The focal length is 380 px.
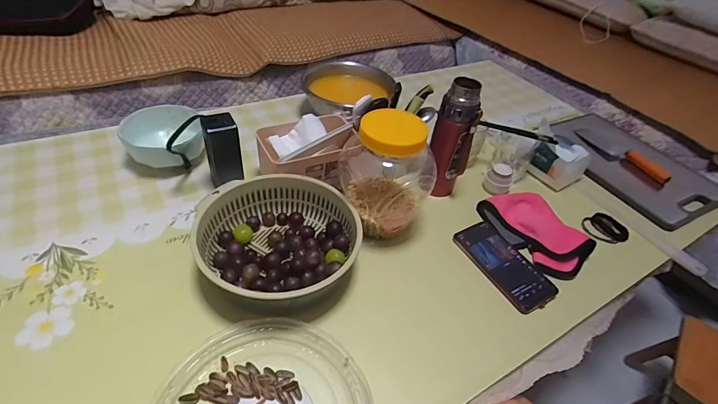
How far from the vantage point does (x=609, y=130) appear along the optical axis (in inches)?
36.71

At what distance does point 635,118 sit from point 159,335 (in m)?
1.459

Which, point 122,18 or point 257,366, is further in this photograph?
point 122,18

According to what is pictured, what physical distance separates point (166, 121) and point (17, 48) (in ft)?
2.848

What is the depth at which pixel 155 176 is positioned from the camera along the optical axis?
68.2 cm

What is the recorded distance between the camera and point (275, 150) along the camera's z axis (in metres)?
0.649

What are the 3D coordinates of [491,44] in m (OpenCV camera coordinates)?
(0.566, -0.677, 1.620)

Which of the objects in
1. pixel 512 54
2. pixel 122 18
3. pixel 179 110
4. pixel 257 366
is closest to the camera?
pixel 257 366

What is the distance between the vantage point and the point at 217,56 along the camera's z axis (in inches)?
49.06

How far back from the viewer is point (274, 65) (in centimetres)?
133.2

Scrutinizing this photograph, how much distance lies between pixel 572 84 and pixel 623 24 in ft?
2.776

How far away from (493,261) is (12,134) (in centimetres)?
126.7

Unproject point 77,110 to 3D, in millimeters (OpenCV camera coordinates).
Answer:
(-806, -261, 1085)

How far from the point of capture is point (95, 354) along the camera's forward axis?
1.499 feet

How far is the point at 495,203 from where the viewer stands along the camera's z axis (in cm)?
69.4

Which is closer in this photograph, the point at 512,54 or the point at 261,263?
the point at 261,263

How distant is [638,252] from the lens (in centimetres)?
70.7

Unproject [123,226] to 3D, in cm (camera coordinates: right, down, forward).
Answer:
(-37.1, 3.9, 59.6)

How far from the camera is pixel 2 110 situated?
1.001 m

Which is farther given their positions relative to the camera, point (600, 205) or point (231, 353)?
point (600, 205)

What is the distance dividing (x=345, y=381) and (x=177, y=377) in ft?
0.626

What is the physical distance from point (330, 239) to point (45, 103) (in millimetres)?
989

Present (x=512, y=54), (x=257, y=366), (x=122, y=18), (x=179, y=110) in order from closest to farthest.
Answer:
(x=257, y=366), (x=179, y=110), (x=122, y=18), (x=512, y=54)
